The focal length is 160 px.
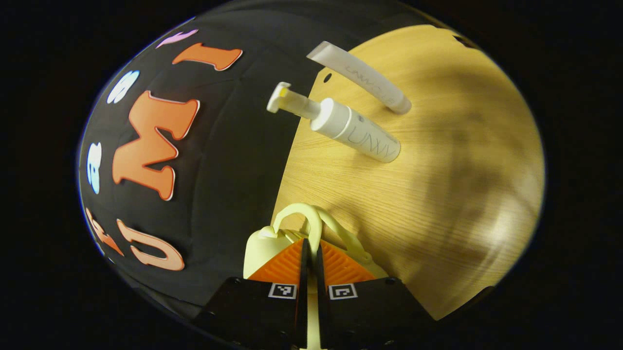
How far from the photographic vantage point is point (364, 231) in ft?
0.677

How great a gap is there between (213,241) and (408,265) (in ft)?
2.016

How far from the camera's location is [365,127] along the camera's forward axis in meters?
0.151

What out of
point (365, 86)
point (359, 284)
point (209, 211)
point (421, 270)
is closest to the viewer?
point (359, 284)

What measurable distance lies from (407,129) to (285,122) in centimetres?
53.0

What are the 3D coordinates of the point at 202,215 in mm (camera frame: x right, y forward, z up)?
(-384, 442, -151)

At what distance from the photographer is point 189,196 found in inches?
16.28

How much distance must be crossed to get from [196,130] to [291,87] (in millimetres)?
431

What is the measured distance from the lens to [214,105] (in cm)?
43.2

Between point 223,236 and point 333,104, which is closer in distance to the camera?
point 333,104

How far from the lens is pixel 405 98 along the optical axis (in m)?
0.164

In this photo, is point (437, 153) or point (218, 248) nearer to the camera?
point (437, 153)

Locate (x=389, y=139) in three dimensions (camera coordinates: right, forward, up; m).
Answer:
(0.098, 0.171, 0.053)

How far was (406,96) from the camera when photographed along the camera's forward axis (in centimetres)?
16.8

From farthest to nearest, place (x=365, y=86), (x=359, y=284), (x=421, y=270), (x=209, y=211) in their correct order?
(x=209, y=211) > (x=365, y=86) > (x=421, y=270) > (x=359, y=284)

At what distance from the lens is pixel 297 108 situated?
0.435 feet

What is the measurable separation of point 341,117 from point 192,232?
2.010 ft

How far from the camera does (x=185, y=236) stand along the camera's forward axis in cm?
39.4

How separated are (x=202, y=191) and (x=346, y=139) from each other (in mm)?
512

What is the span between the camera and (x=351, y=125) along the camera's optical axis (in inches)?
5.67

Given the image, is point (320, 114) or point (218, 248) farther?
point (218, 248)

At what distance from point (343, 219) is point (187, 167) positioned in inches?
20.32

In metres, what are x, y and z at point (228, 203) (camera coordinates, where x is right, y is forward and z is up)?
(-0.304, 0.508, -0.108)
